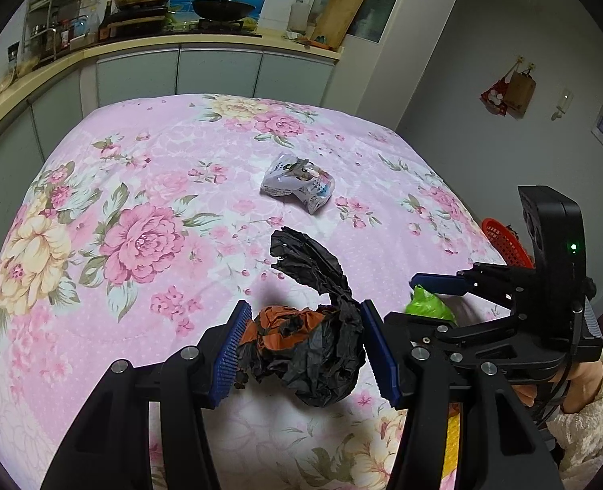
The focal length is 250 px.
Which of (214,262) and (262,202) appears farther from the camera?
(262,202)

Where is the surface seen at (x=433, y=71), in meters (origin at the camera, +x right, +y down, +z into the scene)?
(1.276, -1.689, 1.703)

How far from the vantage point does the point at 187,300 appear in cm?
15.5

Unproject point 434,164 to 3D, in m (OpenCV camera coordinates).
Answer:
(1.302, -0.791, 2.078)

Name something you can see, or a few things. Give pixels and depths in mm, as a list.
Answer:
- red basket (503, 244): 449 mm
- table (103, 148): 215 mm
- white printed packet (298, 183): 226 mm
- crumpled black bag (315, 364): 97 mm

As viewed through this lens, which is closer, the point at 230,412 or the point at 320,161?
the point at 230,412

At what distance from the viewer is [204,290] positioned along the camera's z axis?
6.44 inches

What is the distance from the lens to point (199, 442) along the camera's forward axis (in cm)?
4.0

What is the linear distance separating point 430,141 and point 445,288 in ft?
7.93

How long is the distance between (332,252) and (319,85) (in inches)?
46.82

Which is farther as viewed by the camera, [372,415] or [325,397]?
[372,415]

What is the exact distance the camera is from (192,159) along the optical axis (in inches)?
9.80

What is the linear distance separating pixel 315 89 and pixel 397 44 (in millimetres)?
495

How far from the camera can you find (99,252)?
150 mm

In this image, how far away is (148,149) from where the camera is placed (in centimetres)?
23.8

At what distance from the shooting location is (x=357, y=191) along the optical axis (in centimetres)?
29.5

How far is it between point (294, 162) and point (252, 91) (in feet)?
3.26

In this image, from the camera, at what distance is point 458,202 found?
36.9 cm
